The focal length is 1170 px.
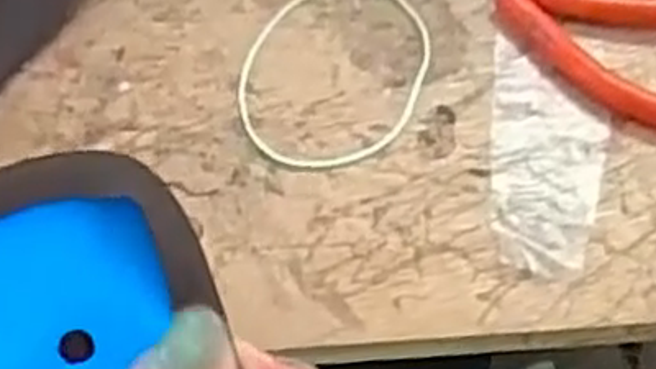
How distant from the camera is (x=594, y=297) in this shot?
351 mm

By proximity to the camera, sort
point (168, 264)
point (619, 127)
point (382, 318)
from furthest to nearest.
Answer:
point (619, 127) → point (382, 318) → point (168, 264)

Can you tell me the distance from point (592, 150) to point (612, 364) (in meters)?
0.544

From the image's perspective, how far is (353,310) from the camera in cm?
35.1

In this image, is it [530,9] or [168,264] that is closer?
[168,264]

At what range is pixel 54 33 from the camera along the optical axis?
1.351 ft

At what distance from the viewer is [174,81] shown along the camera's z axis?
0.398 meters

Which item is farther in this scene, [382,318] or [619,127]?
[619,127]

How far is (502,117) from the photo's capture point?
38.6 cm

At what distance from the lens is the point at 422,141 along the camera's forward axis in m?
0.383

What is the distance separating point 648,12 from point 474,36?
61mm

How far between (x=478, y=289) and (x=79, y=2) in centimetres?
17.7

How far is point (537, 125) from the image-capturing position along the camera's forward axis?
1.257 feet

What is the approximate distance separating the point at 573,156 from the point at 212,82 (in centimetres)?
12.3

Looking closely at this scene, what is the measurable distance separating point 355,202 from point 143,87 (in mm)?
85

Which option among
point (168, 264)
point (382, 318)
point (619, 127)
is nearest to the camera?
point (168, 264)

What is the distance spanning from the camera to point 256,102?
1.290ft

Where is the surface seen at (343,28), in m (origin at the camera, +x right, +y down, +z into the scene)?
(0.005, -0.054, 0.409)

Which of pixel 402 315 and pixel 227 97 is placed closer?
pixel 402 315

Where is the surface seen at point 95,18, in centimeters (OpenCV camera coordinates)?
(-8.2, -5.9, 41.3)

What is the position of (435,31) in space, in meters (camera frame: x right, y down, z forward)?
(0.037, -0.053, 0.406)

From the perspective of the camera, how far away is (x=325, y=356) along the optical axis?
34.4 cm

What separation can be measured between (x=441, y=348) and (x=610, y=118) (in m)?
0.098
